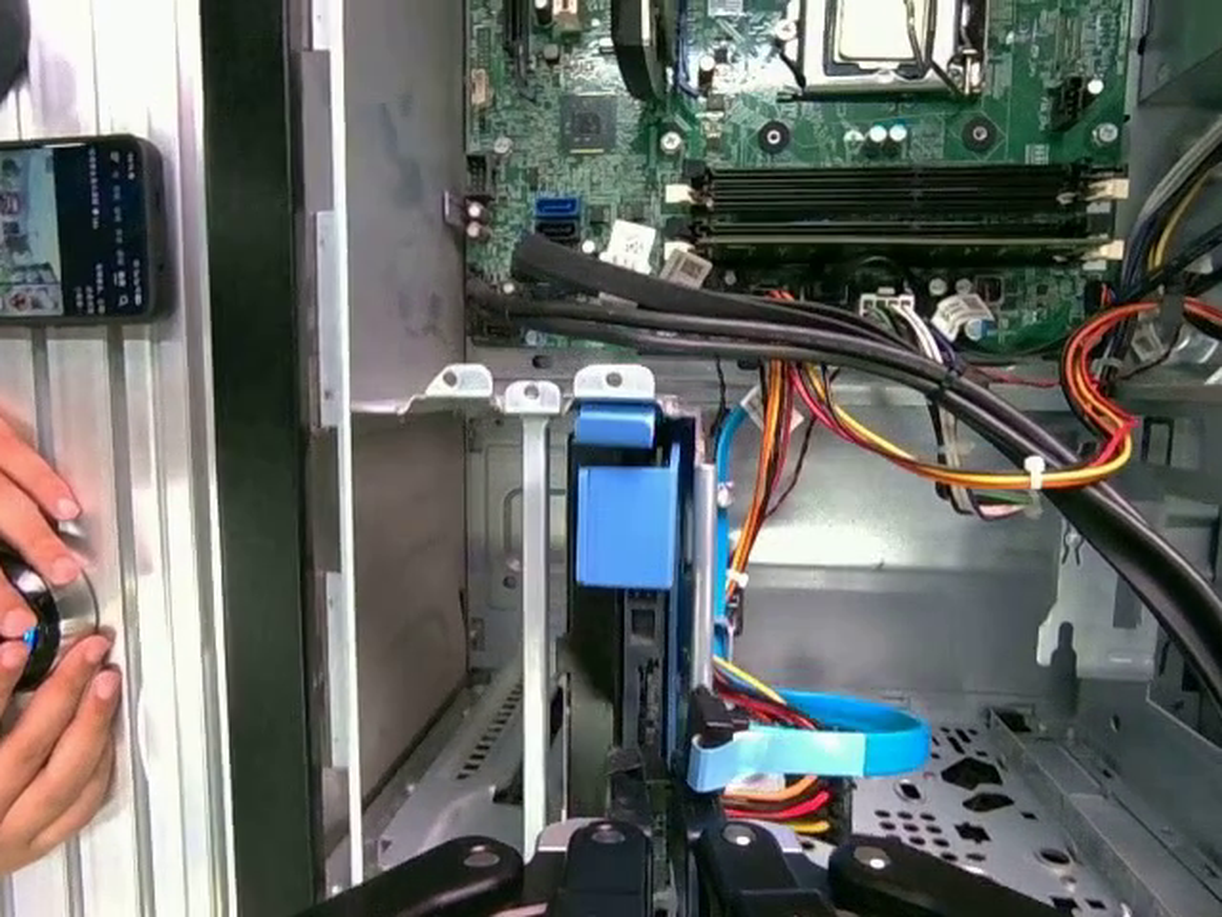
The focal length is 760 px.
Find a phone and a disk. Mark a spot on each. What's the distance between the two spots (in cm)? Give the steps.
Phone: at (83, 228), depth ≈ 32.7 cm
Disk: at (640, 633), depth ≈ 17.2 cm
Gap across the image ≈ 27.8 cm
Depth gap = 32.7 − 17.2 = 15.5 cm
Distance = √(gap across the image² + depth gap²) = √(27.8² + 15.5²) = 31.8 cm
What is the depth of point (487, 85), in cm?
29.4
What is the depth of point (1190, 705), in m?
0.291
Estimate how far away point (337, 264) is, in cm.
15.6
